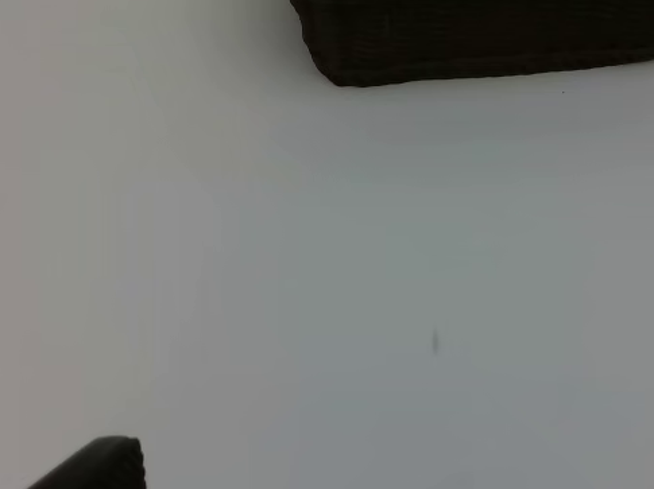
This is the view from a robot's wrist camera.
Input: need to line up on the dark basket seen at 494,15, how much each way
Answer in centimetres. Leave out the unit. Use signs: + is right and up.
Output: [6, 2]
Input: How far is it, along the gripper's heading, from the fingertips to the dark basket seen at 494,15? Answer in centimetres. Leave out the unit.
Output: 39
